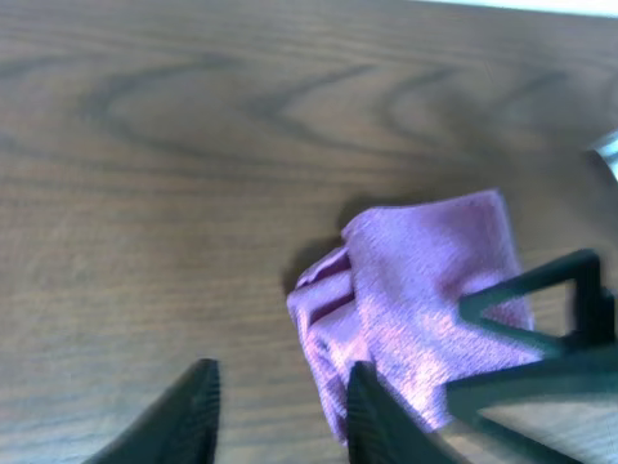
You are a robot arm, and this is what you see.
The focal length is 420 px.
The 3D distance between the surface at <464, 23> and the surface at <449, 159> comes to 13 cm.
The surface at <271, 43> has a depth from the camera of 31 cm.
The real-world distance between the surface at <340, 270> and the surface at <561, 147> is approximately 25 cm.
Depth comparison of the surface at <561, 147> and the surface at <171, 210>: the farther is the surface at <561, 147>.
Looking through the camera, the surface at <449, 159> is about 33 cm away.
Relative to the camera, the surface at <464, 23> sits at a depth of 37 cm.
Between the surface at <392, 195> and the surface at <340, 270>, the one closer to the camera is the surface at <340, 270>.
